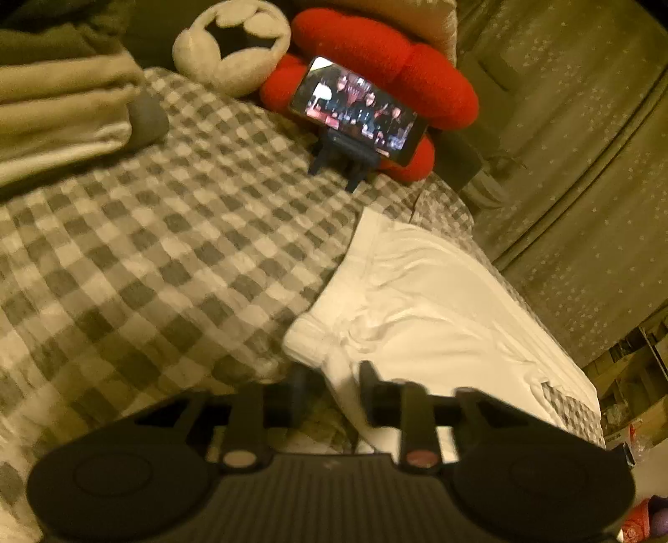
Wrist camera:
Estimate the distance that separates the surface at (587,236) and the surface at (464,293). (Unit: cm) 190.7cm
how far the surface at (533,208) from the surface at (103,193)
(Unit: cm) They're about 205.3cm apart.
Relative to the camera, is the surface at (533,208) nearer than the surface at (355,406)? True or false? False
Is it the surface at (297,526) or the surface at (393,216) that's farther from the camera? The surface at (393,216) is further away.
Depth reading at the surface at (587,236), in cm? Somewhere near 145.8cm.
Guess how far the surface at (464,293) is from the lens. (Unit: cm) I'd say 32.0cm.
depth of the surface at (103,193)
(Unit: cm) 17.1cm from the camera.
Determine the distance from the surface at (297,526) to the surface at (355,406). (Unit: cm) 11.2cm or so.
